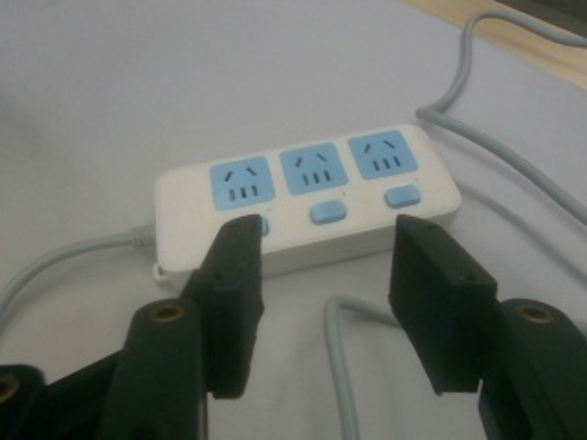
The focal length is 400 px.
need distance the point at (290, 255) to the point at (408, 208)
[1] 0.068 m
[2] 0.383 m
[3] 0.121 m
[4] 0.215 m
1
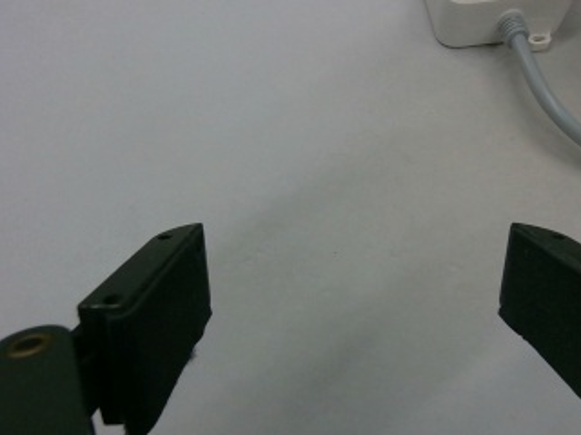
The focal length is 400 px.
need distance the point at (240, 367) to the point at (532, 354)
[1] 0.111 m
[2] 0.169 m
1
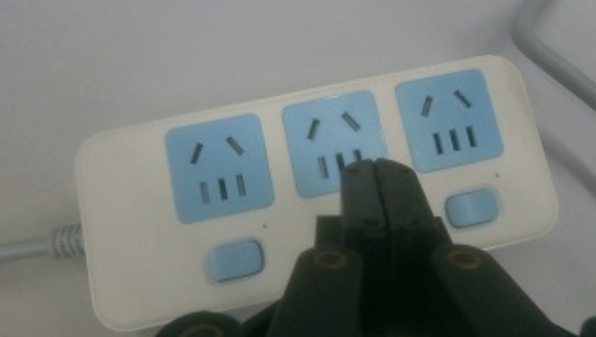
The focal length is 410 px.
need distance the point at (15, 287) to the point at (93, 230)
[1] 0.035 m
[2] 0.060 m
2
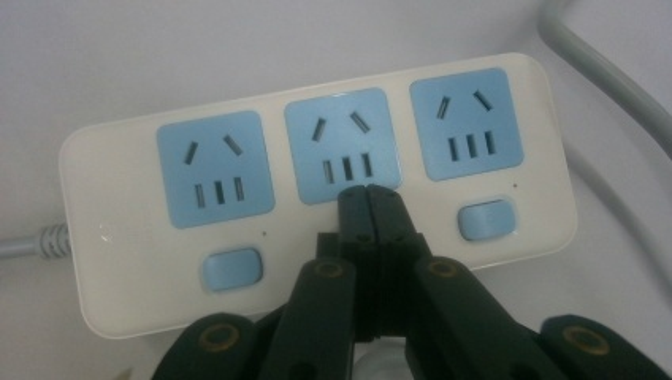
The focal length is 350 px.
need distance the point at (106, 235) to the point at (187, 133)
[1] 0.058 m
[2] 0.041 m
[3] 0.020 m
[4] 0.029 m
2
